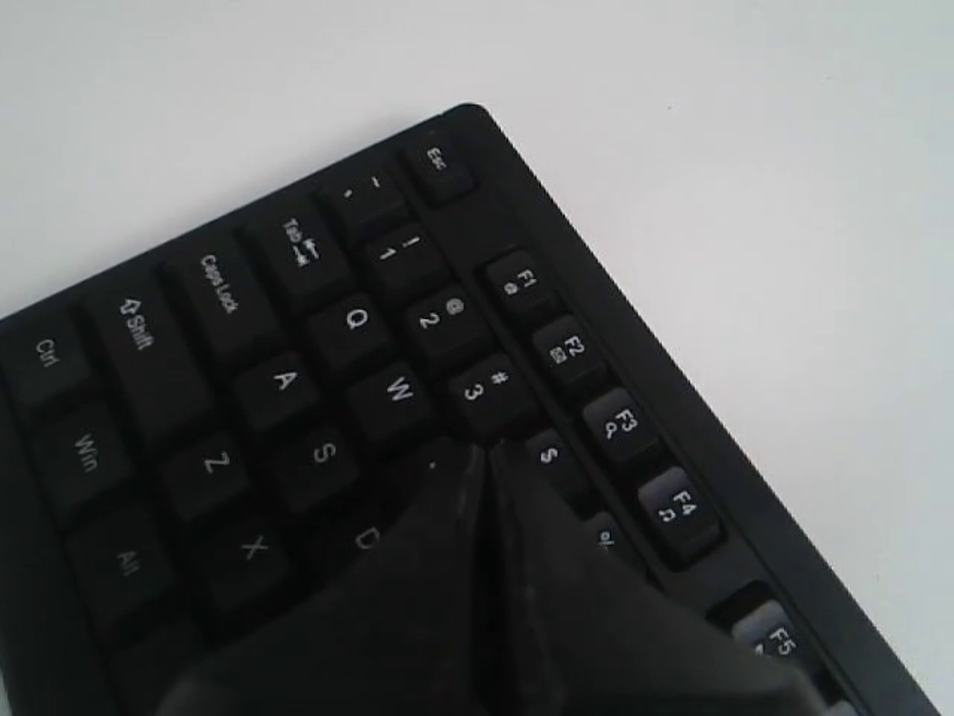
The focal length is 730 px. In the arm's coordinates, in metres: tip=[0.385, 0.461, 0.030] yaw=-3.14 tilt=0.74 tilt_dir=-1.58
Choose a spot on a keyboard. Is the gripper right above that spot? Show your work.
Keyboard: at (219, 406)
Where the gripper would land: (480, 548)
Gap right in the image ≈ -0.054 m
Gap up in the image ≈ 0.027 m
Image right, in the arm's axes = (cos(yaw), sin(yaw)) = (cos(-3.14), sin(-3.14)) = (-1.000, -0.002)
Image up, in the arm's axes = (-sin(yaw), cos(yaw)) = (0.002, -1.000)
Move = gap right * image right + gap up * image up = -0.054 * (-1.000, -0.002) + 0.027 * (0.002, -1.000) = (0.054, -0.027) m
New position = tip + move = (0.385, 0.461) + (0.054, -0.027) = (0.439, 0.434) m
Distance to move = sqrt(0.054^2 + (-0.027)^2) = 0.060 m
Lined up (within 0.02 m)? 0.060 >= 0.02, so no
